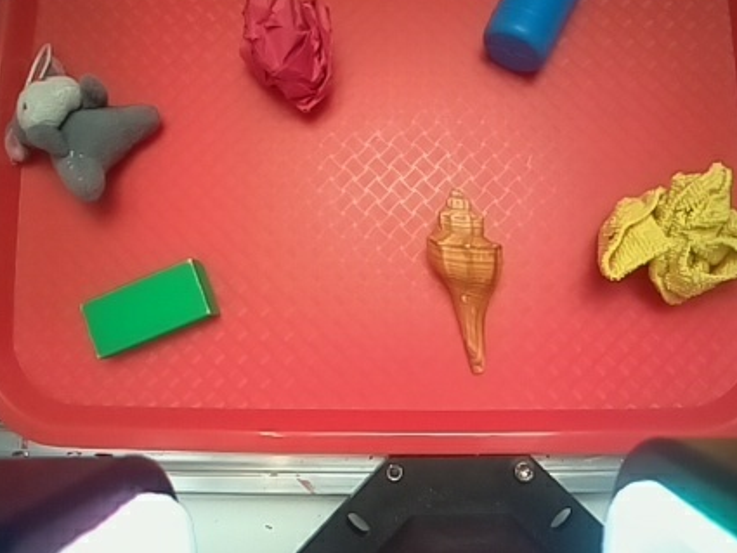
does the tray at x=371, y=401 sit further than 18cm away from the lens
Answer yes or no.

yes

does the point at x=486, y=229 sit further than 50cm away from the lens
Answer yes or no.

no

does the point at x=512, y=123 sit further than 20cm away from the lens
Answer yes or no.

yes

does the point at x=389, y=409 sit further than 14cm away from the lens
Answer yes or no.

yes

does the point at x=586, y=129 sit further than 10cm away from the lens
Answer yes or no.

yes

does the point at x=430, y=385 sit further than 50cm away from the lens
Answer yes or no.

no

